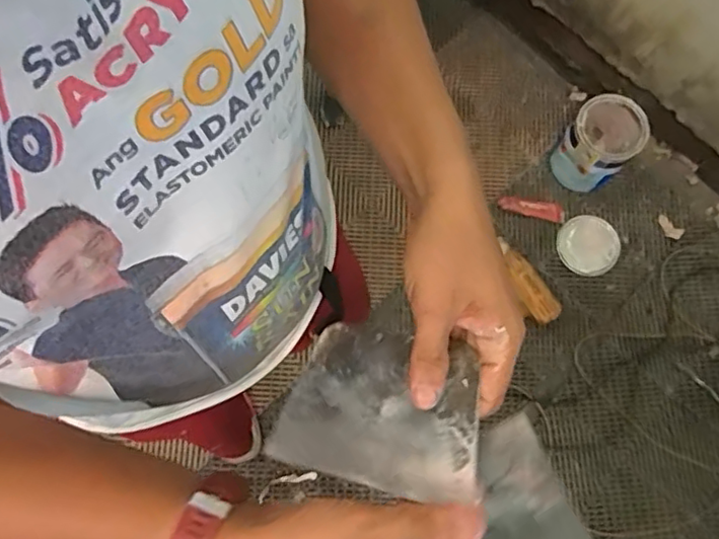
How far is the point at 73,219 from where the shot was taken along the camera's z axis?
0.871ft

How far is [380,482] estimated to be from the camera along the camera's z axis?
1.244ft

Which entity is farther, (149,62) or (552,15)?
(552,15)

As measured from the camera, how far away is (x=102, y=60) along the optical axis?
230 mm

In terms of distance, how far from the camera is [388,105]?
0.400 metres

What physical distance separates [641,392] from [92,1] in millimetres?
1553

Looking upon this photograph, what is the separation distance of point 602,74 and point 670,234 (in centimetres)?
52.3

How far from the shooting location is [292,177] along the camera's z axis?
381mm

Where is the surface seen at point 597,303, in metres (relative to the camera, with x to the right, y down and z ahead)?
(0.608, 0.087, 1.586)

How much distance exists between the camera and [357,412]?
406mm

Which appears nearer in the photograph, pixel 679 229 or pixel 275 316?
pixel 275 316

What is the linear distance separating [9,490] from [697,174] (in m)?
1.902

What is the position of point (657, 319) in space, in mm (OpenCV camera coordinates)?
(733, 124, 1530)

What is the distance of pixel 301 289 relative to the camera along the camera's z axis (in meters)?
0.477

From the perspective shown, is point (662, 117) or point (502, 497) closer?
point (502, 497)

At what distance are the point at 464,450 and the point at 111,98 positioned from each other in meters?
0.268

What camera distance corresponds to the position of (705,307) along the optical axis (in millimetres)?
1520

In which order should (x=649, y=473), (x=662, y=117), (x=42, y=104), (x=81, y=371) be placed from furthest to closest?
(x=662, y=117) > (x=649, y=473) > (x=81, y=371) > (x=42, y=104)

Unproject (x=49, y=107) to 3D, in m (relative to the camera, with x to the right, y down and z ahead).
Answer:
(-0.115, -0.060, 0.228)

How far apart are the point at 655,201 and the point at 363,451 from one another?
57.38 inches

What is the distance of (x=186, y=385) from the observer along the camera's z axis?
0.451 meters

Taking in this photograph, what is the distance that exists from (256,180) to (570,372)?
1385 millimetres

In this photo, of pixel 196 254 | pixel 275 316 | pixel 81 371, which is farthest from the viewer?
pixel 275 316
